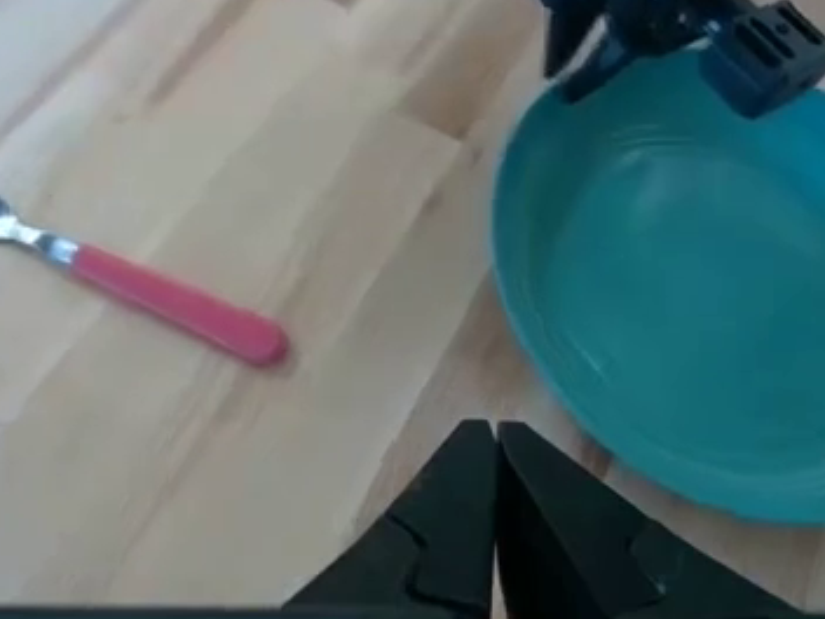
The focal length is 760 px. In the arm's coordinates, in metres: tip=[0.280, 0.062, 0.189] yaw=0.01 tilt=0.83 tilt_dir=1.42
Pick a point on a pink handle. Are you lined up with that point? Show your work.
Pink handle: pixel (240, 331)
Going straight down, the gripper lands at: (377, 614)
Offset right in the image: about -0.062 m
Offset up in the image: about 0.110 m
Image right, in the arm's axes = (cos(yaw), sin(yaw)) = (cos(0.01), sin(0.01)) = (1.000, 0.010)
Image up, in the arm's axes = (-sin(yaw), cos(yaw)) = (-0.010, 1.000)
Move = offset right * image right + offset up * image up = -0.062 * (1.000, 0.010) + 0.110 * (-0.010, 1.000) = (-0.063, 0.109) m
New position = tip + move = (0.280, 0.062) + (-0.063, 0.109) = (0.217, 0.171) m
Length of the move = sqrt((-0.063)^2 + 0.109^2) = 0.126 m
Lined up (within 0.02 m)? 0.126 >= 0.02, so no
